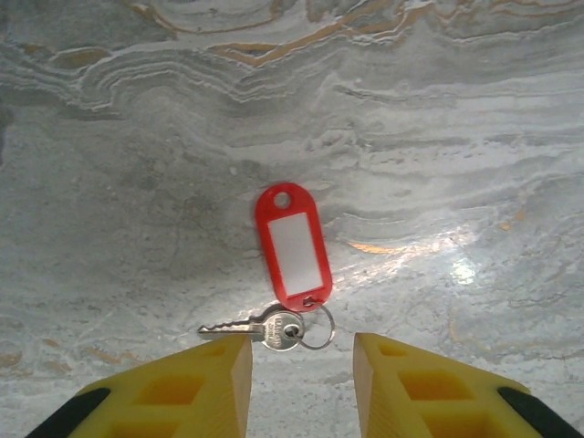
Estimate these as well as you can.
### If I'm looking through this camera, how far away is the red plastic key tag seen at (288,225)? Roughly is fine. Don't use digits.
five inches

